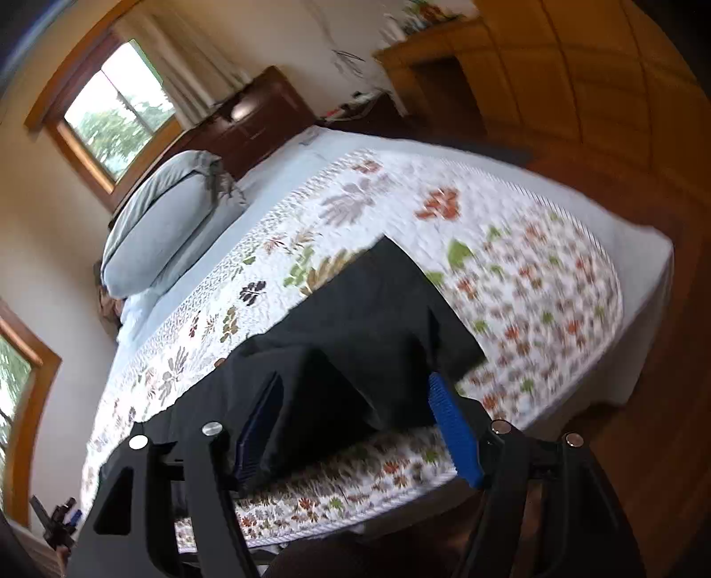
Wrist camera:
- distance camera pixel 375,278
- Roughly 306 millimeters from the viewpoint.
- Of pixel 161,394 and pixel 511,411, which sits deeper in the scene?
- Pixel 161,394 lies farther out.
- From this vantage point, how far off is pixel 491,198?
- The camera is 290 millimeters from pixel 491,198.
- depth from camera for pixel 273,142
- About 1547 millimeters from the camera.
